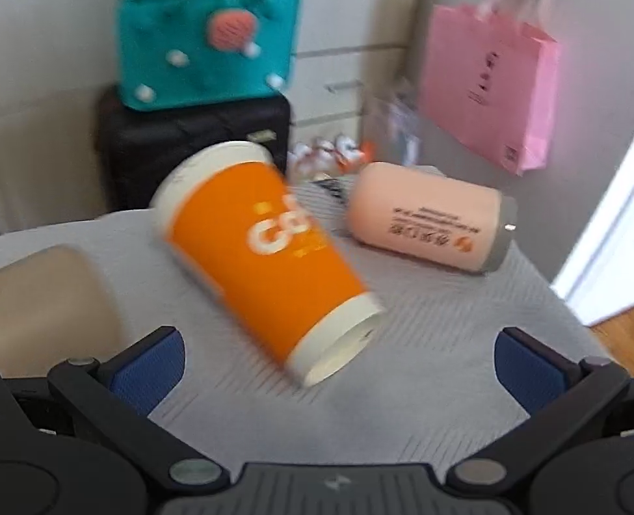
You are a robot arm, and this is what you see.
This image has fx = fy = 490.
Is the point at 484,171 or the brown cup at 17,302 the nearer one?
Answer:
brown cup at 17,302
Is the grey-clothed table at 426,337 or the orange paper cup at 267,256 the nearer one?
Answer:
orange paper cup
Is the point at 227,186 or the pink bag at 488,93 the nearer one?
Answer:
point at 227,186
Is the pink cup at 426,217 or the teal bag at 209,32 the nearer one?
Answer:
pink cup
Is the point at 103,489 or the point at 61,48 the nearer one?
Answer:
point at 103,489
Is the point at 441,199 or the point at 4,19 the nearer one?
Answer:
point at 441,199
